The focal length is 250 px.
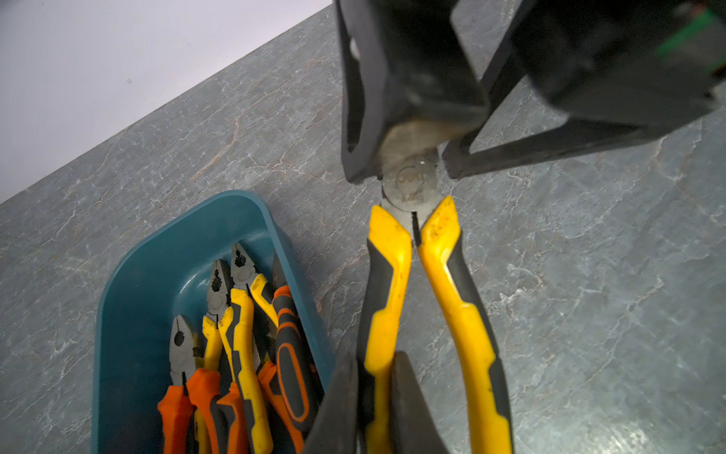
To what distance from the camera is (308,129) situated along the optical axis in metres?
0.337

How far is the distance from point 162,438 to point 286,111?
35.1 cm

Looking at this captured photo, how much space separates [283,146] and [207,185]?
114mm

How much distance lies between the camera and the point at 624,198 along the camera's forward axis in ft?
0.715

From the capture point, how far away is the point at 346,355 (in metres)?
0.091

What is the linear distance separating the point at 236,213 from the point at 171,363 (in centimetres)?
13.3

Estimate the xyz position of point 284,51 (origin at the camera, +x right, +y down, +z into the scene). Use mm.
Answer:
(-135, -266, 421)

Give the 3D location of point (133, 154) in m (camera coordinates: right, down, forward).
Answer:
(-0.373, -0.104, 0.407)

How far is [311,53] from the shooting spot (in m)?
0.401

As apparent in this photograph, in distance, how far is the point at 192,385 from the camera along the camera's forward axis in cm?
20.6

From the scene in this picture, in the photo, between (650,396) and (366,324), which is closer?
(366,324)

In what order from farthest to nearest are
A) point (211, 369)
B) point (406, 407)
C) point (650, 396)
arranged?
point (211, 369)
point (650, 396)
point (406, 407)

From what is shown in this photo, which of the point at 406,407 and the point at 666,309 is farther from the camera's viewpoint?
the point at 666,309

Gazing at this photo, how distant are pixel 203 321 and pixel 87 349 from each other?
6.53 inches

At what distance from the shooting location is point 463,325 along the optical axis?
0.081m

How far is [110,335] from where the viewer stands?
0.211 meters

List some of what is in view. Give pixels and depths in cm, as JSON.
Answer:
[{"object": "dark teal storage box", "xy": [118, 294], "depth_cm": 23.0}]

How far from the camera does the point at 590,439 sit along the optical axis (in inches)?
6.55
